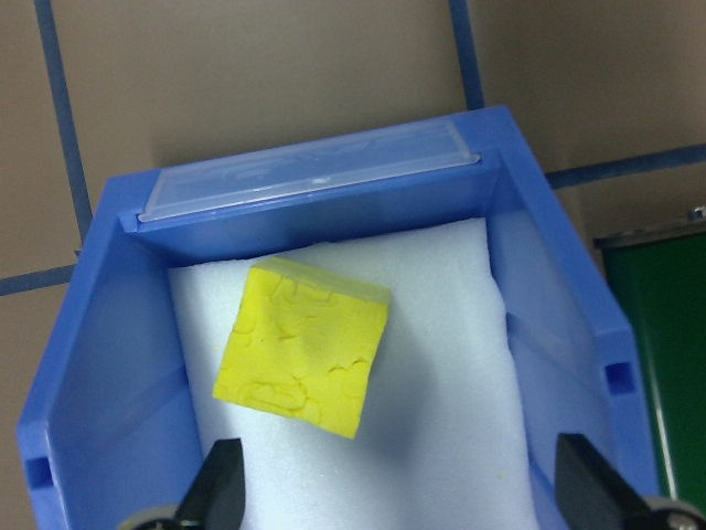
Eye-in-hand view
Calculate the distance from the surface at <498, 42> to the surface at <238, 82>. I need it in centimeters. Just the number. 15.1
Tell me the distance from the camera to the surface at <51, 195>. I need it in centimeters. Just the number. 31.9
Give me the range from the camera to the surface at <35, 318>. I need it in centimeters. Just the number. 32.6
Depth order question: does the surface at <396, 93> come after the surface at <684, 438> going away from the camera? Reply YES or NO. YES
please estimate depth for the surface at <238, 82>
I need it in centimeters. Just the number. 29.9
